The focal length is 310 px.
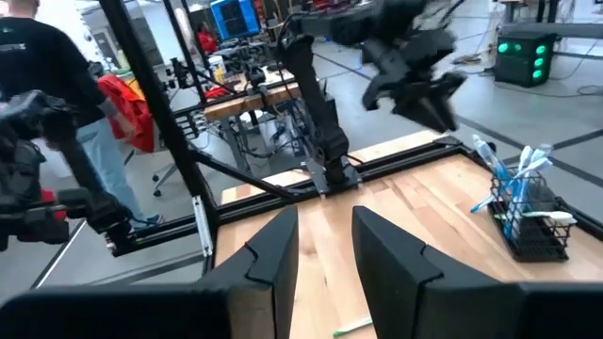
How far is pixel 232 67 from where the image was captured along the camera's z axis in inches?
98.06

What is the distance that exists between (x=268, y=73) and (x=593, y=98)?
2.79 metres

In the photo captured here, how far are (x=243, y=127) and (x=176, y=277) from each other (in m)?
1.69

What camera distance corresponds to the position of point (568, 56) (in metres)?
3.10

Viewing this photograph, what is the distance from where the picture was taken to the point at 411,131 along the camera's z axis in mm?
2850

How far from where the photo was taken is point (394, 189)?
0.79 meters

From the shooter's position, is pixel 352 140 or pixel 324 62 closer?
pixel 352 140

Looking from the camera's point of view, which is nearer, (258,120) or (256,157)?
(256,157)

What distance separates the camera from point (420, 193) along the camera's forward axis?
29.73 inches

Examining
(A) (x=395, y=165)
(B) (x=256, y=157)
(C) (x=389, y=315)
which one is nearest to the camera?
(C) (x=389, y=315)

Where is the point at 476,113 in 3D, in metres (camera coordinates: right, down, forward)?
(1.676, -0.507, 2.886)

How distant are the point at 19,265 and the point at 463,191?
3.23 meters

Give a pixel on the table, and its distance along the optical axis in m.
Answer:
[330,240], 0.688 m

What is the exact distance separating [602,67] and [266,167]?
3470mm

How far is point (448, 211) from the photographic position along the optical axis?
678 millimetres

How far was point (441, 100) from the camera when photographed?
0.43 metres

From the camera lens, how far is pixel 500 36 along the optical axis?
3270 mm

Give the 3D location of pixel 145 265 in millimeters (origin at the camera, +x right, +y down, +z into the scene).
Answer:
(-1070, 681, 2100)
